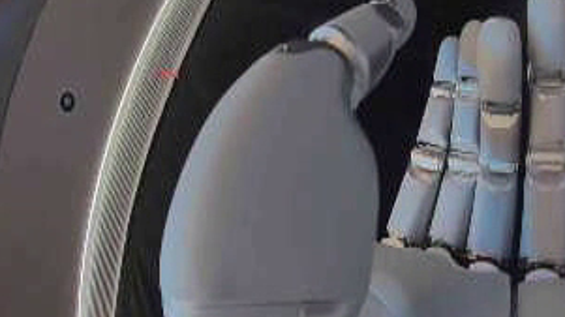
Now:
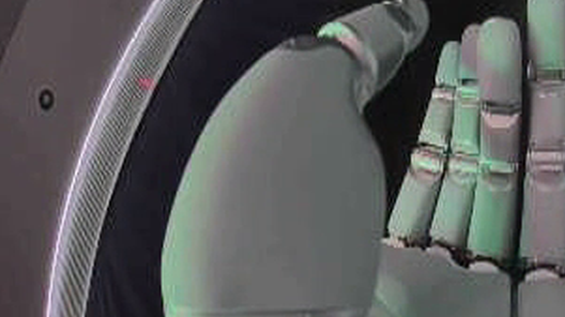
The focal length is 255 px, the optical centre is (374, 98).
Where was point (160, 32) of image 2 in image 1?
[176, 23]
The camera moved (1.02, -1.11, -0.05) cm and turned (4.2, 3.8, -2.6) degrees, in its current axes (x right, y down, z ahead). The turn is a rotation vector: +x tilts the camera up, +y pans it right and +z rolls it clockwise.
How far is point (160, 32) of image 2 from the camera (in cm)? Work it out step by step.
Same point in image 1: (176, 23)
Lens distortion: too large to triangulate
Depth ≈ 90.3 cm
